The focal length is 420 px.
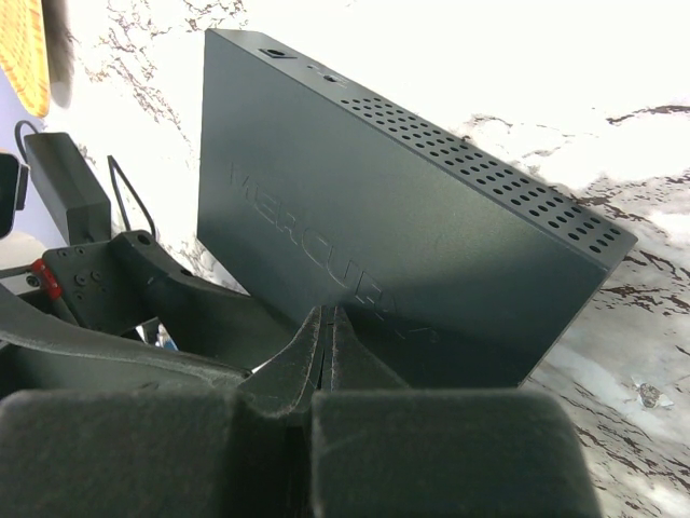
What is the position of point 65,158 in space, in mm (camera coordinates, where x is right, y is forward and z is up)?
(-267, 395, 97)

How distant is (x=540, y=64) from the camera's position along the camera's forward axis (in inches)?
4.14

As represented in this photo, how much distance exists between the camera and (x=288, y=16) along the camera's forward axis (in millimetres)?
160

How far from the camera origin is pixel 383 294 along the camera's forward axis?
0.436 ft

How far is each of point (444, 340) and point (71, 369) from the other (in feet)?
0.423

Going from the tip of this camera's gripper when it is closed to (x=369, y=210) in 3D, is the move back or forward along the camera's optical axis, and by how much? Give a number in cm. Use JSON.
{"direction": "back", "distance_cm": 2.2}

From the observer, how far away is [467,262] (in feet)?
0.354

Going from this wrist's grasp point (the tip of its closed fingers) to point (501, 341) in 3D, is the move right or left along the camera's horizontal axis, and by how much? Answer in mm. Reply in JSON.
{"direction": "right", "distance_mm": 45}

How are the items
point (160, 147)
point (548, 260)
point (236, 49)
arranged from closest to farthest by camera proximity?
point (548, 260) < point (236, 49) < point (160, 147)

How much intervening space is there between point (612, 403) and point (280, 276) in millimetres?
120

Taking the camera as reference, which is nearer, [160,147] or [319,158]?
[319,158]

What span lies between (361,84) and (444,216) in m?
0.064

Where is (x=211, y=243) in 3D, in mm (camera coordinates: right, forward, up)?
(-66, 206, 9)

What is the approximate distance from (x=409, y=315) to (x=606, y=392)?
0.059 meters

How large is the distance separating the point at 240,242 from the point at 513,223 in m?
0.124

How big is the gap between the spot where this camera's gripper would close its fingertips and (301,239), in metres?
0.030

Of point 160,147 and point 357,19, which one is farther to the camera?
point 160,147

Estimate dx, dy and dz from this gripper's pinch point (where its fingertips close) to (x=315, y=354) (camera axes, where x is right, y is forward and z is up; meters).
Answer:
(-0.002, -0.050, -0.002)

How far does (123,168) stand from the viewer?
33.5cm

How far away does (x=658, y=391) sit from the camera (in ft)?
0.356

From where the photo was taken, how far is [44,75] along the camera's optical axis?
13.37 inches

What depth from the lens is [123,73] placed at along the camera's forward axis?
28.1 centimetres

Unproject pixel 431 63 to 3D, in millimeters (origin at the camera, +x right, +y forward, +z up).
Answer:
(25, 125, 59)

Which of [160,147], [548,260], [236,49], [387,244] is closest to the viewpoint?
[548,260]

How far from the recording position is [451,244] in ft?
0.359

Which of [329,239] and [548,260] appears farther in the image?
[329,239]

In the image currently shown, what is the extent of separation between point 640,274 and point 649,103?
4.0 centimetres
